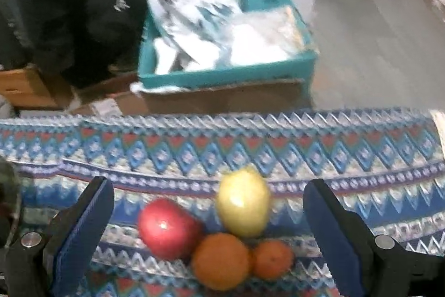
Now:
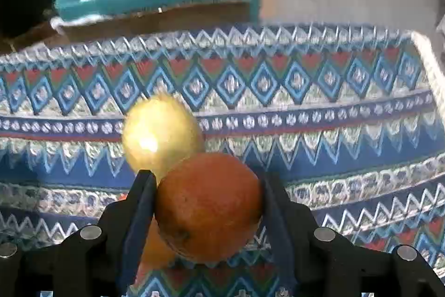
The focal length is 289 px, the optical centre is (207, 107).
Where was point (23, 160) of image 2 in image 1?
[120, 206]
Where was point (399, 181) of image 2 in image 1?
[413, 231]
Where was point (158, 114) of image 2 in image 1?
[246, 183]
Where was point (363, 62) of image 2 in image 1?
[392, 139]
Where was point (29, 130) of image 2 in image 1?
[127, 183]
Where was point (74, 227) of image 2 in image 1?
[165, 260]
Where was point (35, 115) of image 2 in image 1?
[132, 171]
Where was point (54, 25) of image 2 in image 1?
[134, 89]
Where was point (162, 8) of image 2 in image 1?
[231, 85]
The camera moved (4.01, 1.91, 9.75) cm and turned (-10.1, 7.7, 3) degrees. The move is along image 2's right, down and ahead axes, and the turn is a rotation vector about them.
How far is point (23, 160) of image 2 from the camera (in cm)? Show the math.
In image 1: (120, 206)
Lens distortion: too large to triangulate
Depth ≈ 26.1 cm
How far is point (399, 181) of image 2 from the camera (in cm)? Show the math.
In image 1: (413, 231)
Lens distortion: too large to triangulate
Depth ≈ 23.2 cm
